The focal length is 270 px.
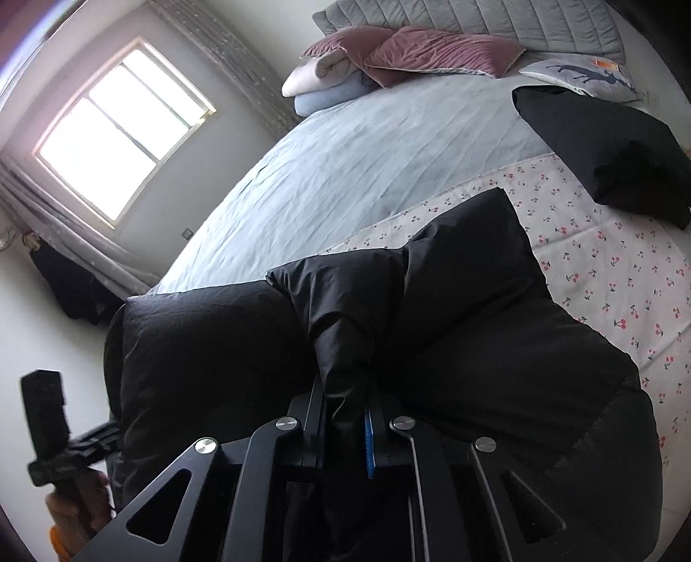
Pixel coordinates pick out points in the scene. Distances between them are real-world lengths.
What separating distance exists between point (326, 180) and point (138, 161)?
6.605 ft

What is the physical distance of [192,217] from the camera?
1.91 metres

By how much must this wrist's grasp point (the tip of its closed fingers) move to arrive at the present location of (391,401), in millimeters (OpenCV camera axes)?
(15, 0, -39)

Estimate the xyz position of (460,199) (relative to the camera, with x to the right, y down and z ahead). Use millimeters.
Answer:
(188, -168, 388)

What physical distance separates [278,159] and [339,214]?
723 mm

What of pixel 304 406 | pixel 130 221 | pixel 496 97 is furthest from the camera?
pixel 130 221

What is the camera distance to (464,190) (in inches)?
15.52

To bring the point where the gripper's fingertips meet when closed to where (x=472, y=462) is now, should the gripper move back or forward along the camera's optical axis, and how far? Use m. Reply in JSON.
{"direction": "back", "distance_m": 0.072}

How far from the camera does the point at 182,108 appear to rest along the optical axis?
1.49 metres

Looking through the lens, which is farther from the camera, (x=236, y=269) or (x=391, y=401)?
(x=236, y=269)

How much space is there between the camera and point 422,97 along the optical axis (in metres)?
0.70

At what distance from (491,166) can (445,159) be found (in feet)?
0.35

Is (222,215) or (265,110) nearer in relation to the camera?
(222,215)

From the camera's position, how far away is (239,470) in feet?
0.20

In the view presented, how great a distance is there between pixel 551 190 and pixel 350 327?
1.338 feet

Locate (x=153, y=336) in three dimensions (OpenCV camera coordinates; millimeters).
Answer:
(-141, 26, 155)

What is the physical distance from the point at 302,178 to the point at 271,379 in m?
0.76

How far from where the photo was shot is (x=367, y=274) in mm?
138

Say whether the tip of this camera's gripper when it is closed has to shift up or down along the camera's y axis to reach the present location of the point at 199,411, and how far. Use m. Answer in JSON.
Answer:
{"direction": "down", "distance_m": 0.036}

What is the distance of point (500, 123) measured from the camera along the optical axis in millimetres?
432

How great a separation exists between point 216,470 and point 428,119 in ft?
2.64

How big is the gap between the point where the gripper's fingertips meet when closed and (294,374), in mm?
42

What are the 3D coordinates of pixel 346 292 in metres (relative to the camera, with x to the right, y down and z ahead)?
(0.000, -0.004, 0.130)

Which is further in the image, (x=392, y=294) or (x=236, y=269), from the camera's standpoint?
(x=236, y=269)

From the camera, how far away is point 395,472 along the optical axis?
0.06 m

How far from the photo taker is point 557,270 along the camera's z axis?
0.815ft

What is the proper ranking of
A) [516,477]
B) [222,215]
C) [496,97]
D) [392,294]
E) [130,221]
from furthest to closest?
[130,221] > [222,215] > [496,97] > [392,294] > [516,477]
